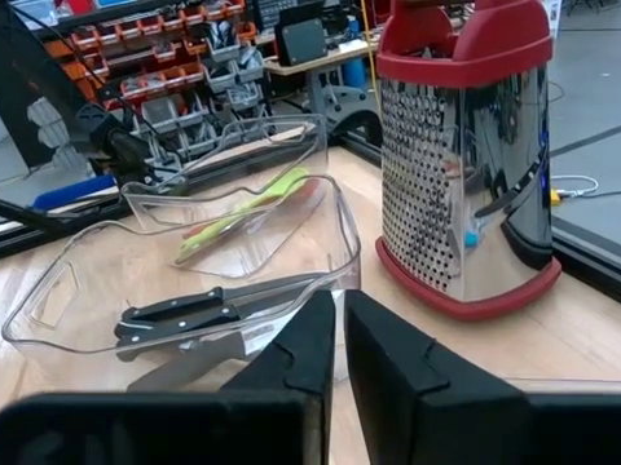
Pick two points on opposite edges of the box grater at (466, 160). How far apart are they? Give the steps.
Real span ≈ 12.5 cm
Edge pixels: (382, 160), (549, 160)
Span in pixels = 549 - 382 = 167 px
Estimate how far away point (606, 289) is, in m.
0.331
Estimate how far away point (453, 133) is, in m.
0.282
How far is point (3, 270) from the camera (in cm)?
62.3
